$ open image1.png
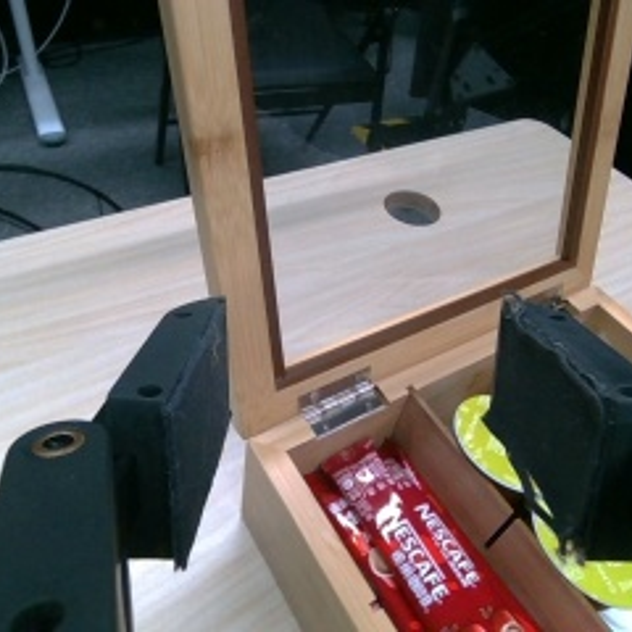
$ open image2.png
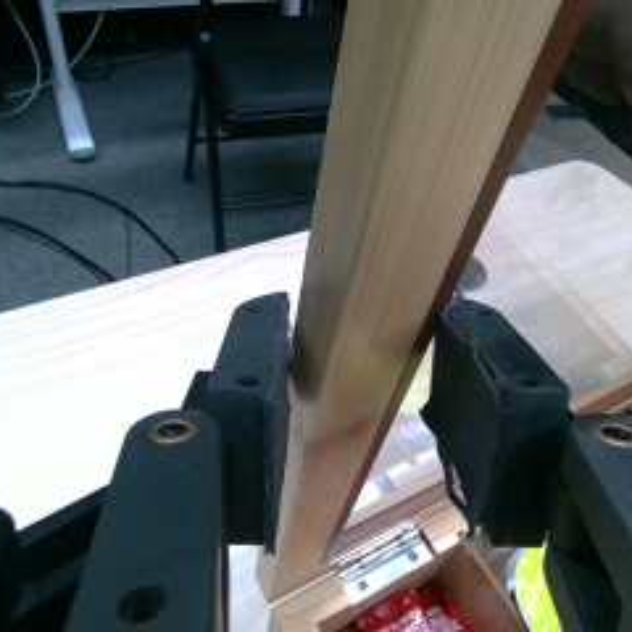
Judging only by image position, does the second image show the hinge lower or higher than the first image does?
Lower
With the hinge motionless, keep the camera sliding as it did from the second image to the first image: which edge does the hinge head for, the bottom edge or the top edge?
The top edge
